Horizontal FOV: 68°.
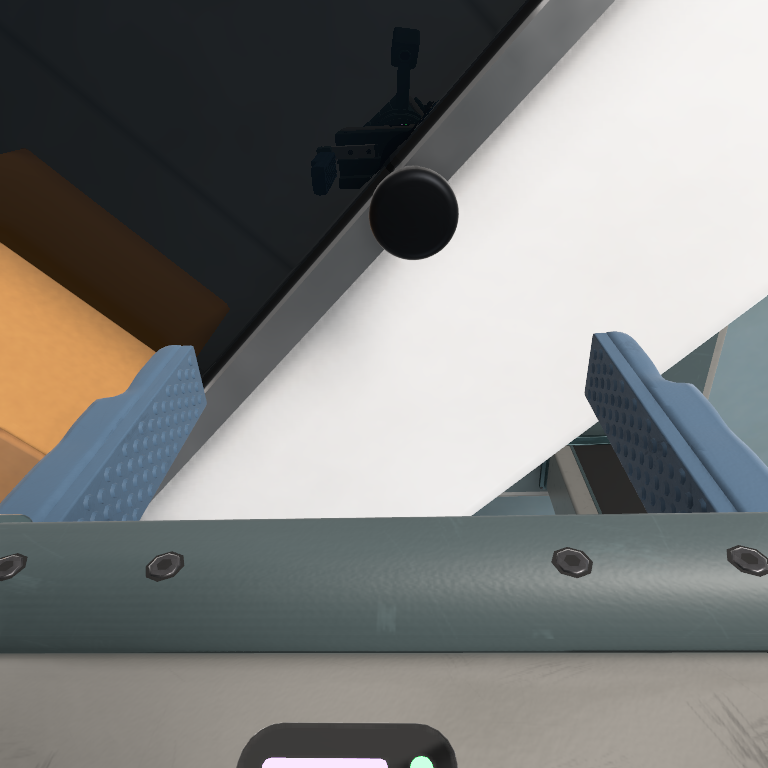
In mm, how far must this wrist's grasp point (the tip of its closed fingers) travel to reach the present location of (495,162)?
177

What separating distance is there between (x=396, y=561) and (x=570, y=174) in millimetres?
274

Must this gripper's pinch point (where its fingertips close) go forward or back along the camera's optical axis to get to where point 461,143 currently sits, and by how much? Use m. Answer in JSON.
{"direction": "forward", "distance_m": 0.100}

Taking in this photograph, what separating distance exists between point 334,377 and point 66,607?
292mm

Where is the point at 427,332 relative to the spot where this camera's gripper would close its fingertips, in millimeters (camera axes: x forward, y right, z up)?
(176, 24, 27)

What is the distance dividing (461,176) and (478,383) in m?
0.12

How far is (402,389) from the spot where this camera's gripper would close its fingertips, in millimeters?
196

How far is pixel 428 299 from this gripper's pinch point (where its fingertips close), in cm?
17.3

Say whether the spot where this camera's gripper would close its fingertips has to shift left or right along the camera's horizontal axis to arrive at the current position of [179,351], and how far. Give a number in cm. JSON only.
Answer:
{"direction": "left", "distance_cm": 5.9}

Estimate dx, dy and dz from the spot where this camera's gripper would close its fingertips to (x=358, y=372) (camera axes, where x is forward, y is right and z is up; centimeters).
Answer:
(19.1, -1.8, 0.3)

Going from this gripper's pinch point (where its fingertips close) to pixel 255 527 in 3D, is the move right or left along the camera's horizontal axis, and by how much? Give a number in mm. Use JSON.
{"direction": "left", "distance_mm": 19}

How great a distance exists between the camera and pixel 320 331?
341mm

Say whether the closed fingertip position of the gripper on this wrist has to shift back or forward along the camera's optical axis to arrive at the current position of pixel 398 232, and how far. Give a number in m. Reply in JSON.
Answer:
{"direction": "forward", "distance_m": 0.064}

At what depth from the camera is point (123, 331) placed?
1.072ft

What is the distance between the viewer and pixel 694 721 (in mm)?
51

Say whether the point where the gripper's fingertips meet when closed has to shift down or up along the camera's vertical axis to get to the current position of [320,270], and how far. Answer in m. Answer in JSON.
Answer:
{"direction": "up", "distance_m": 0.055}

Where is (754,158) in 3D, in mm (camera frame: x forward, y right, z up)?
(286, 186, 113)

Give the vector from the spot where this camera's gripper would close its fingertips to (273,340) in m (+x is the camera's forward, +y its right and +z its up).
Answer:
(0.154, -0.064, 0.020)

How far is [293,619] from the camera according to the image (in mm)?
64

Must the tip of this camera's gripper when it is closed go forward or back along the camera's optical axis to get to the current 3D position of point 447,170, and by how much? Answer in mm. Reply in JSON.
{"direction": "forward", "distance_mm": 106}
